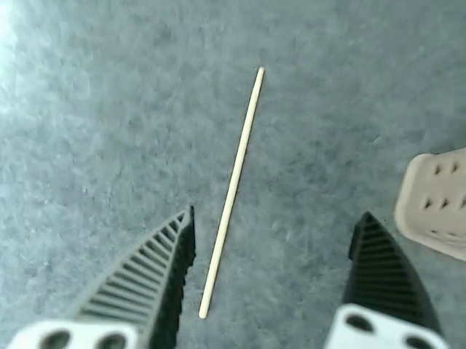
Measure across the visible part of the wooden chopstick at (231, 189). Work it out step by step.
True size ≈ 18.3 cm
Endpoints: (201, 318), (261, 67)
Size in the image = √((261 - 201)² + (318 - 67)²) = 258 px
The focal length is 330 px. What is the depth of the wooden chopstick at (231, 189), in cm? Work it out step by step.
Depth = focal length · true size / size in the image = 330 · 18.3 / 258 = 23.4 cm
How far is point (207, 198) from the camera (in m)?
0.235
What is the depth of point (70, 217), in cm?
22.5
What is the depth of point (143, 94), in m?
0.226
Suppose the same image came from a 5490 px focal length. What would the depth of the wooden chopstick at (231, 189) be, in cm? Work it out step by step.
Depth = focal length · true size / size in the image = 5490 · 18.3 / 258 = 389.4 cm
